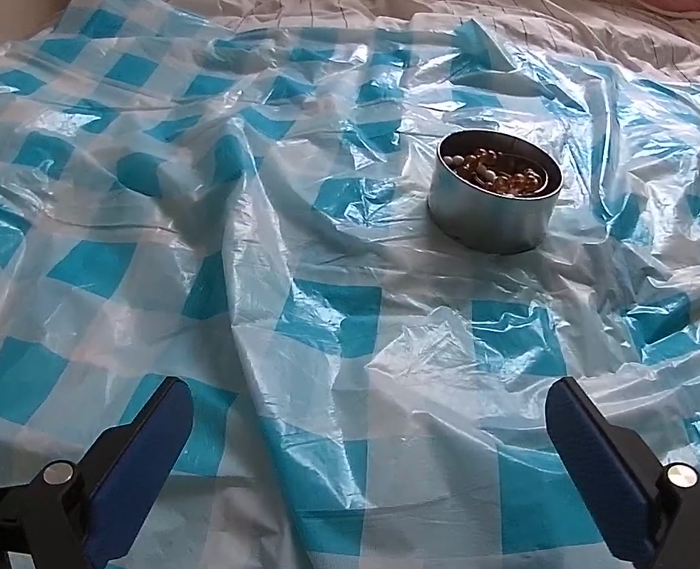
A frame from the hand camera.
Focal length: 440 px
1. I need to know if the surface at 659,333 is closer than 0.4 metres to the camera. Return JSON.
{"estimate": true}
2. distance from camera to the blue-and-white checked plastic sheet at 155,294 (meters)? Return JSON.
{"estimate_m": 0.272}
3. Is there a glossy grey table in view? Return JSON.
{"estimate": false}
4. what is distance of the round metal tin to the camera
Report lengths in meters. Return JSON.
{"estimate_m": 0.278}
